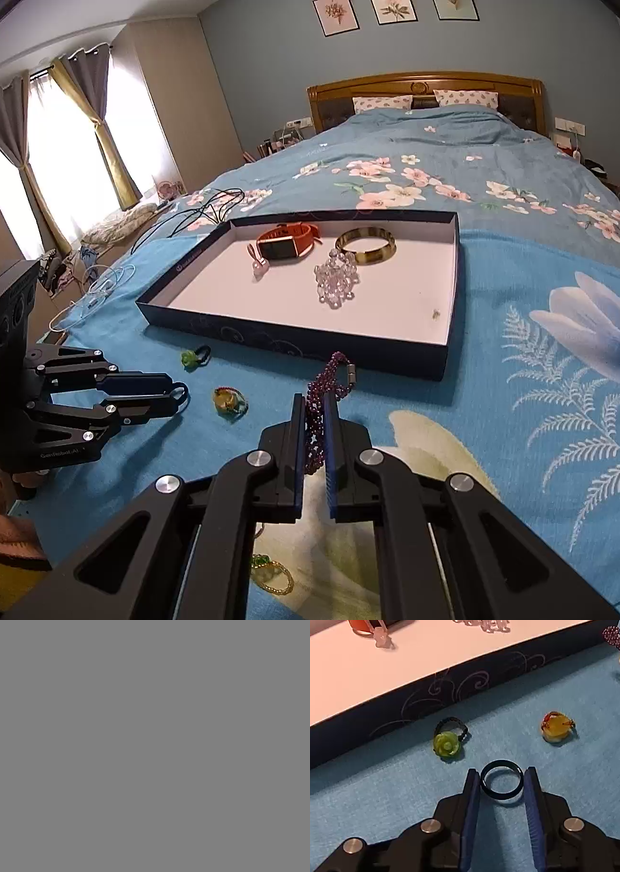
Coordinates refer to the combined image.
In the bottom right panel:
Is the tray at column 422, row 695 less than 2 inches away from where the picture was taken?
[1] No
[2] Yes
1
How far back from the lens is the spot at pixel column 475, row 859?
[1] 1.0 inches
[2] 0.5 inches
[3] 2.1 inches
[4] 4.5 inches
4
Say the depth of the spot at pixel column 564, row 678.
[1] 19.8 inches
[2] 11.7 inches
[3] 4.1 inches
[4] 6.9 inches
4
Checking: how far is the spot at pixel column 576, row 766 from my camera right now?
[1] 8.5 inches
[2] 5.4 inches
2
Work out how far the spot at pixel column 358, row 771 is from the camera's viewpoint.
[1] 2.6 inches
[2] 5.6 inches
2
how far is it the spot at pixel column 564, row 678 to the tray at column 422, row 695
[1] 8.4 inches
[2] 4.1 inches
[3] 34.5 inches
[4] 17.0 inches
2
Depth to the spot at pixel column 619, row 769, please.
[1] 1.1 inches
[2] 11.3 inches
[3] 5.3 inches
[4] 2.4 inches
3
